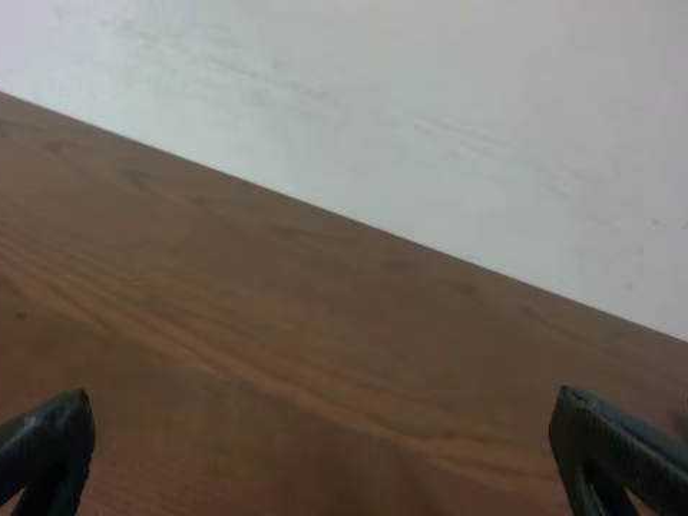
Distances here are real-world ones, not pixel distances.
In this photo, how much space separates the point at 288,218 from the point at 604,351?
0.390m

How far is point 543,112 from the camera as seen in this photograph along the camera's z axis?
537 millimetres

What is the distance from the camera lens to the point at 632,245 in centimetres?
58.1

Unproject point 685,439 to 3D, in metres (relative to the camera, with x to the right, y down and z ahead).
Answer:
(0.309, 0.164, 0.436)

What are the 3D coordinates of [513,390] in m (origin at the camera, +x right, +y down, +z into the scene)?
(0.149, 0.117, 0.418)

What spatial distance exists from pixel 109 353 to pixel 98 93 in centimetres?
46.4

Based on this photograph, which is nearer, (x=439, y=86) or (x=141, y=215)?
(x=141, y=215)

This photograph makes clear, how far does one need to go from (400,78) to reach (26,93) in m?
0.535

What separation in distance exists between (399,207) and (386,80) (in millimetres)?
157

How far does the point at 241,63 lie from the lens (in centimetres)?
57.2

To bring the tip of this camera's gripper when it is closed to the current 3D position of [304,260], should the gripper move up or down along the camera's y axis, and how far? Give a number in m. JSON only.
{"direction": "up", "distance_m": 0.032}

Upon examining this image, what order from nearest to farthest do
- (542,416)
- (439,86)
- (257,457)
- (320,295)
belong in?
1. (257,457)
2. (542,416)
3. (320,295)
4. (439,86)

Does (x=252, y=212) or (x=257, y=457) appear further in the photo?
(x=252, y=212)

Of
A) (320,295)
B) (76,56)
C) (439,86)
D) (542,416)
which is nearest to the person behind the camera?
(542,416)

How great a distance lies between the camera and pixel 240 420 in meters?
0.299

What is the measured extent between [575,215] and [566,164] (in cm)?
6.6

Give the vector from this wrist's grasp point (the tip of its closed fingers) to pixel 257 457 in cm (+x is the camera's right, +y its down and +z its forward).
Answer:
(-4.8, 8.8, 18.6)

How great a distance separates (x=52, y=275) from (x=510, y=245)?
0.512 metres

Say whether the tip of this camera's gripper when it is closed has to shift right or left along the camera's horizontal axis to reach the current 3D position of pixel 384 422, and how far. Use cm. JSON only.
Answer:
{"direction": "right", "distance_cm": 3.5}

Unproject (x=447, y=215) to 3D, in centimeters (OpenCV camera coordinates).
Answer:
(13.2, -5.4, 60.5)

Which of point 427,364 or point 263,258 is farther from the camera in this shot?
point 263,258

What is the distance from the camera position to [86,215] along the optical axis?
1.458ft

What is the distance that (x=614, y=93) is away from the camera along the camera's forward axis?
0.518 meters

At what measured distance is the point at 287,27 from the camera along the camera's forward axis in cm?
54.6

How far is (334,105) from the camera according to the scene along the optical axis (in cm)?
57.3

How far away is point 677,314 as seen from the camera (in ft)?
1.990

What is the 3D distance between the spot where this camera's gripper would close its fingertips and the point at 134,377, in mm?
250
